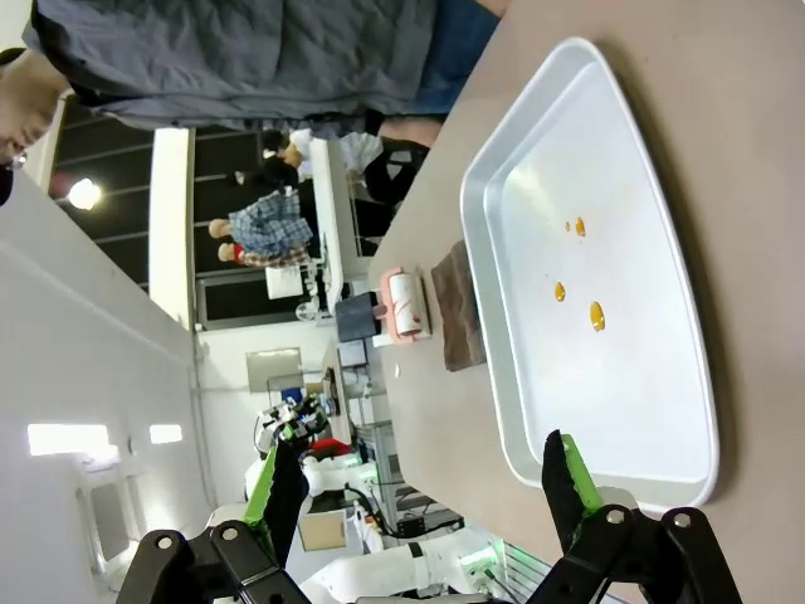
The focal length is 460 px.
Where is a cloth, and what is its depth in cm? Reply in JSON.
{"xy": [450, 276], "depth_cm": 66.9}
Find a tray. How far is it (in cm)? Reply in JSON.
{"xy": [624, 386], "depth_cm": 33.6}
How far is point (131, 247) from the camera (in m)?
5.706
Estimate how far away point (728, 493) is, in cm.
22.6
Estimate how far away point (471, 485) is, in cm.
70.5
